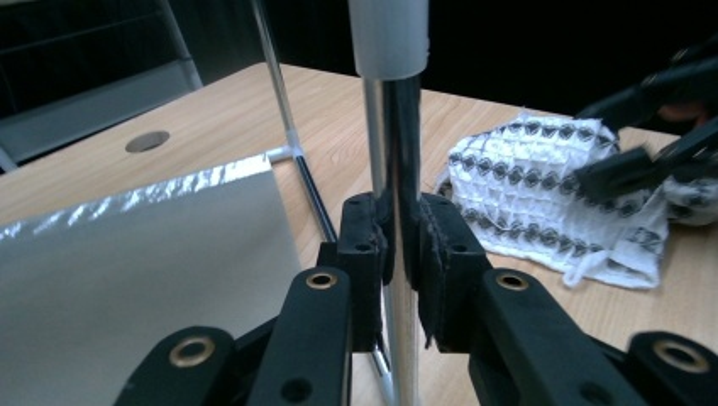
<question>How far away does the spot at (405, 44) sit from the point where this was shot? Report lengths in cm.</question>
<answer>I'd estimate 6.9 cm.</answer>
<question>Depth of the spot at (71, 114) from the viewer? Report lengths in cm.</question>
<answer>Roughly 136.8 cm from the viewpoint.</answer>
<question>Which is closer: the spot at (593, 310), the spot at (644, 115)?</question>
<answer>The spot at (593, 310) is closer to the camera.</answer>
